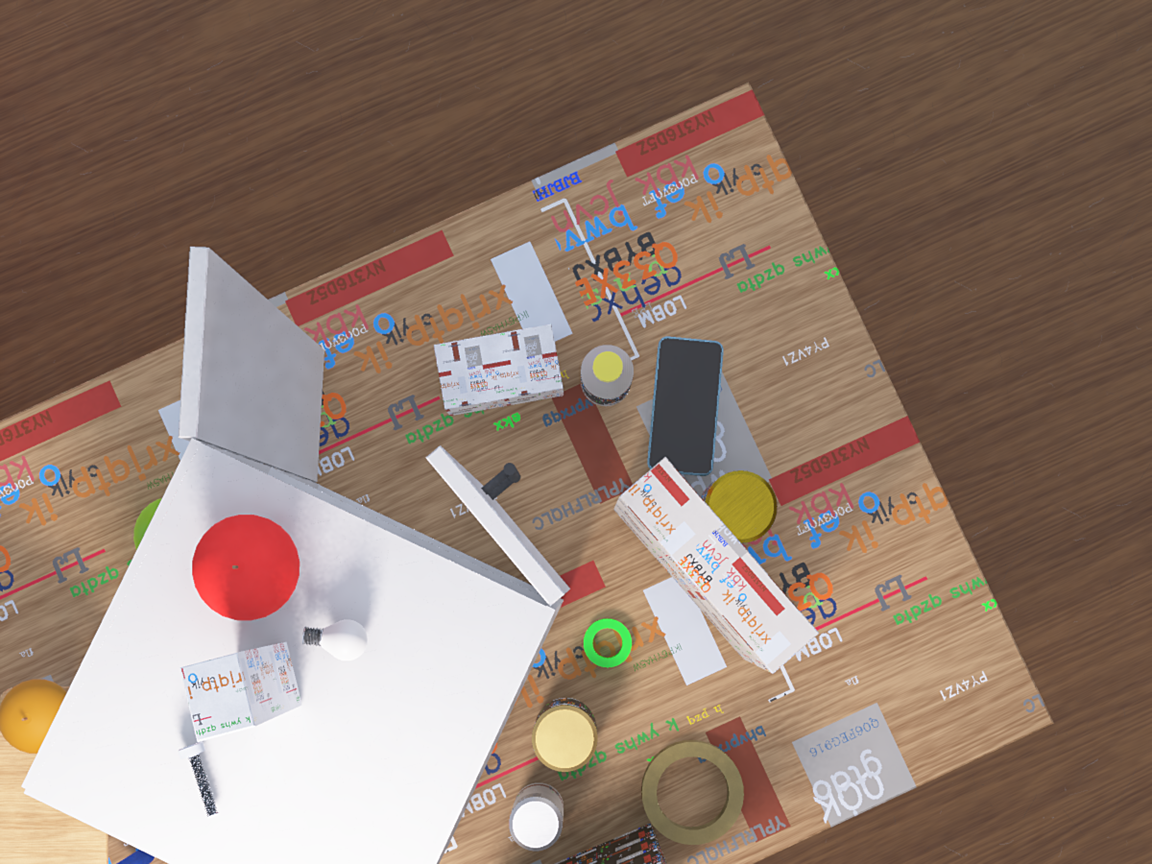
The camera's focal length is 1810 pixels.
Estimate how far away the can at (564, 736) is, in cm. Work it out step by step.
Actual span ≈ 7.2 cm
Endpoints: (564, 698), (564, 771)
Apparent span = 771 - 698 = 73 px
Distance from the camera = focal length × actual span / apparent span = 1810 × 7.2 / 73 = 178.5 cm
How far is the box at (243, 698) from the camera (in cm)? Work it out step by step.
Actual span ≈ 4.7 cm
Endpoints: (232, 653), (250, 727)
Apparent span = √((250 - 232)² + (727 - 653)²) = 76 px
Distance from the camera = focal length × actual span / apparent span = 1810 × 4.7 / 76 = 111.9 cm
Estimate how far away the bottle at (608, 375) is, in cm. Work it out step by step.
Actual span ≈ 5.3 cm
Endpoints: (581, 375), (633, 375)
Apparent span = 633 - 581 = 52 px
Distance from the camera = focal length × actual span / apparent span = 1810 × 5.3 / 52 = 184.5 cm
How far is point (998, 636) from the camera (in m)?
1.94
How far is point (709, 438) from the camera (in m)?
1.95
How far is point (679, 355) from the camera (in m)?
1.96
